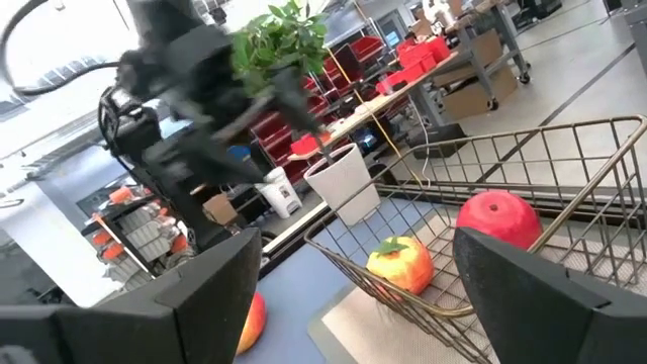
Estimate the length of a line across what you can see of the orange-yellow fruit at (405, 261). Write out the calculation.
Physical span ~ 6.8 cm
Opposite edges: (378, 247), (431, 275)
Apparent span = sqrt((431 - 378)**2 + (275 - 247)**2) = 60 px
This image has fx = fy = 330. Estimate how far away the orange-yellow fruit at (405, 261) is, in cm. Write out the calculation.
Distance = focal length * physical span / apparent span = 330 * 6.8 / 60 = 37.4 cm
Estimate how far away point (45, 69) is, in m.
3.112
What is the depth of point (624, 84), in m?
2.272
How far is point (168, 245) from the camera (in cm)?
253.4
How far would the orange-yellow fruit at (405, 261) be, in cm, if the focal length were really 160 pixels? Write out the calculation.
Distance = focal length * physical span / apparent span = 160 * 6.8 / 60 = 18.1 cm
